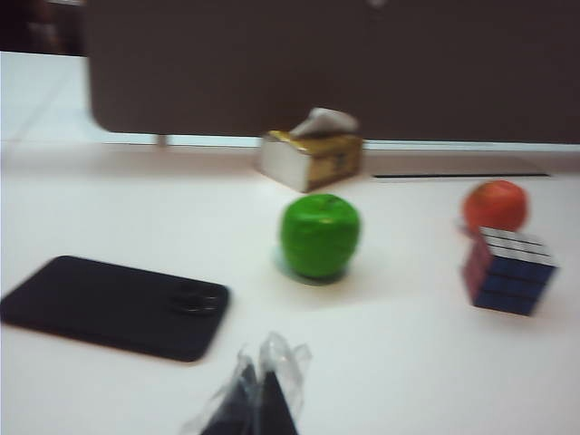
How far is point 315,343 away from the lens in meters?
0.32

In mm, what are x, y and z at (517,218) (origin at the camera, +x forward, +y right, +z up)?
(477, 254, 0)

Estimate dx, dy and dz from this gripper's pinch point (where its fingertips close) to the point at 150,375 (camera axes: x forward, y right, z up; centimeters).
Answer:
(18.4, -9.0, -6.8)

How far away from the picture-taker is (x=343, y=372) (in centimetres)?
30.1

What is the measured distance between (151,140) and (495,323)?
0.55m

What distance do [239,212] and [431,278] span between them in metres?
0.23

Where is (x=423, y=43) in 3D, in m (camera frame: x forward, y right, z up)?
(0.689, 0.210, 0.292)

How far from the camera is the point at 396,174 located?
67.4cm

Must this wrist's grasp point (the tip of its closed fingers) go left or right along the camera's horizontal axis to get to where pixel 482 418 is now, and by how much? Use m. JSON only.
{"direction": "right", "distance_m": 0.135}

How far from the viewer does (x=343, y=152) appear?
0.60 metres

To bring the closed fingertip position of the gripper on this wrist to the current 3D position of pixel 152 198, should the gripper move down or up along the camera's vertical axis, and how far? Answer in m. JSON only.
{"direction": "up", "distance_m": 0.062}

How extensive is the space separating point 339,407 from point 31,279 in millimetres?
260

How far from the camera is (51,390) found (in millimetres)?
260

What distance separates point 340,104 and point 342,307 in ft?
1.43

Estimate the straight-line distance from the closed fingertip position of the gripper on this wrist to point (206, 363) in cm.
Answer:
21.6

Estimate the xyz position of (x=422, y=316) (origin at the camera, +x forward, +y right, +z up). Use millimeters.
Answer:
(367, 111, -87)

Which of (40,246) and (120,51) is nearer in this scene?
(40,246)

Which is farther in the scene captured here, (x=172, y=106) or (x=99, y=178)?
(x=172, y=106)

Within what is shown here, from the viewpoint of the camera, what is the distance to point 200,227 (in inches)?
17.97

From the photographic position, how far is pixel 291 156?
56.3 centimetres

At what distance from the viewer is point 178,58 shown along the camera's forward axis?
592mm

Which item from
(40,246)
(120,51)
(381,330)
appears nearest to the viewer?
(381,330)

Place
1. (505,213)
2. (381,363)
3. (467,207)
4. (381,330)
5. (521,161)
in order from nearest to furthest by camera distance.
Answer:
(381,363) < (381,330) < (505,213) < (467,207) < (521,161)

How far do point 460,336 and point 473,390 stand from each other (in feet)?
0.18

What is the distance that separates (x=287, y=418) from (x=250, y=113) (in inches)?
24.57

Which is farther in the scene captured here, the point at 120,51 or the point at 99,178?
the point at 120,51

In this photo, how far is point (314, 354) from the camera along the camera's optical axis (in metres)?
0.31
